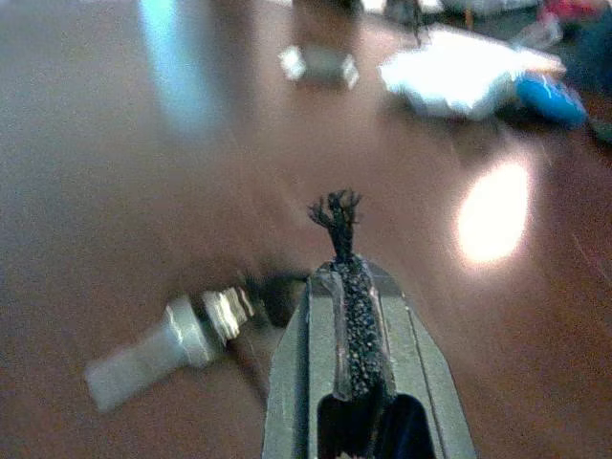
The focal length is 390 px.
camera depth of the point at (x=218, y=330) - 0.163 m
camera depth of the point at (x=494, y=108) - 0.381 m
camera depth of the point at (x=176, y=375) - 0.149 m
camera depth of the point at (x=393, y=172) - 0.274 m
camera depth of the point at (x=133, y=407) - 0.139 m
